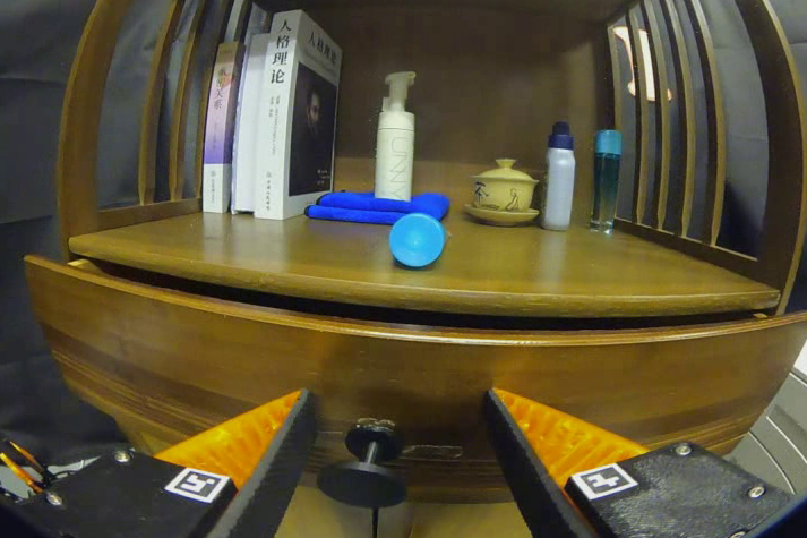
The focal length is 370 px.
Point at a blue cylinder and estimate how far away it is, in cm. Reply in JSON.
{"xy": [418, 239], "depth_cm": 20.4}
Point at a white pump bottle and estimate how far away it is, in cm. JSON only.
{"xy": [395, 139], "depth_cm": 40.9}
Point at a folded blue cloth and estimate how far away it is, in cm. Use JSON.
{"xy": [365, 207], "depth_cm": 37.9}
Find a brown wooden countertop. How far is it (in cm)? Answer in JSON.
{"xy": [568, 275], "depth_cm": 20.7}
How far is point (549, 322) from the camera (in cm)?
17.5
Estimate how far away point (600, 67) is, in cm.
45.3
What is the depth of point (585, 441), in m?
0.090
